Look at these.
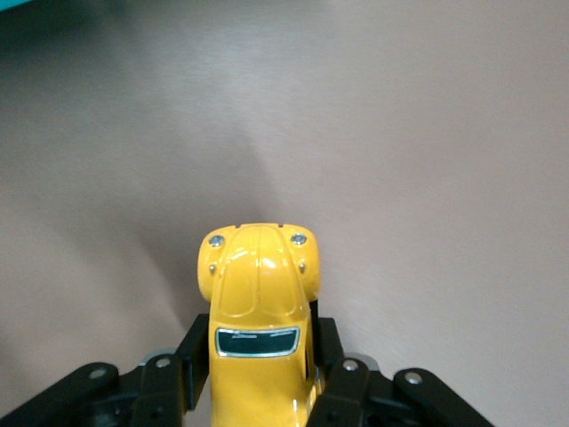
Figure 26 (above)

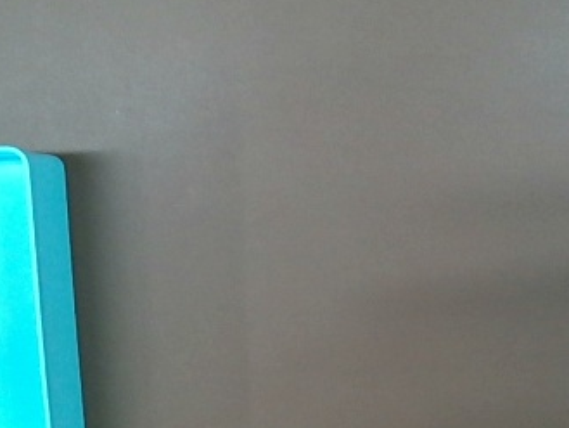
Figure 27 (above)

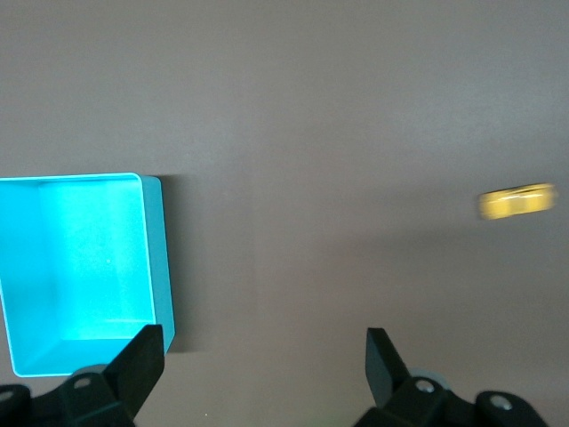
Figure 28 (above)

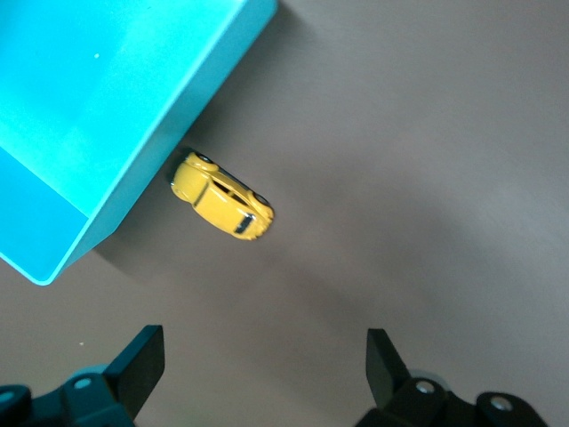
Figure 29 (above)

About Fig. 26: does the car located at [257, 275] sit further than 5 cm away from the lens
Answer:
yes
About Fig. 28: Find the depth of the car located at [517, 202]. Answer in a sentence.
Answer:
In camera coordinates, the car located at [517, 202] has a depth of 59.1 cm.
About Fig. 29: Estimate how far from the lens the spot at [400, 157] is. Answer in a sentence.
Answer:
The spot at [400, 157] lies at roughly 32.4 cm from the camera.
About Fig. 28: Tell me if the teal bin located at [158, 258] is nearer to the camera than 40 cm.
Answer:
no
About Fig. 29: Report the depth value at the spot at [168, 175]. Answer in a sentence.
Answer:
The spot at [168, 175] lies at roughly 36.2 cm from the camera.
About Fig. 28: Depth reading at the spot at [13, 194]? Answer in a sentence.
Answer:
From the look of it, the spot at [13, 194] is 56.2 cm from the camera.
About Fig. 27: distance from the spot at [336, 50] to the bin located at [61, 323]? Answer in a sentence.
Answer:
The distance from the spot at [336, 50] to the bin located at [61, 323] is 33.5 cm.
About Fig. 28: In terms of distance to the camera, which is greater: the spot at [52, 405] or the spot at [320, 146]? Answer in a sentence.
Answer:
Between the spot at [320, 146] and the spot at [52, 405], the one that lies farther from the camera is the spot at [320, 146].
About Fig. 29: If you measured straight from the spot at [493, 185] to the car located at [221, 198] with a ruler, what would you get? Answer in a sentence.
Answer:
The real-world distance between the spot at [493, 185] and the car located at [221, 198] is approximately 25.6 cm.
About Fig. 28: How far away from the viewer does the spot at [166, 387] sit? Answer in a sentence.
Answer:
The picture puts the spot at [166, 387] at a depth of 66.5 cm.
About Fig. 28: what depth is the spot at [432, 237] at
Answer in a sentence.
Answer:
Seen from the camera, the spot at [432, 237] lies at a depth of 61.3 cm.
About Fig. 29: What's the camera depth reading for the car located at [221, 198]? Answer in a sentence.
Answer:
The car located at [221, 198] lies at roughly 32.8 cm from the camera.
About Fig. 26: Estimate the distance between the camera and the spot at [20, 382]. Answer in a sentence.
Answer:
The spot at [20, 382] has a depth from the camera of 19.1 cm.
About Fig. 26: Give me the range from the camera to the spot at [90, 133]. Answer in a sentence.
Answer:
The spot at [90, 133] is at a depth of 17.7 cm.
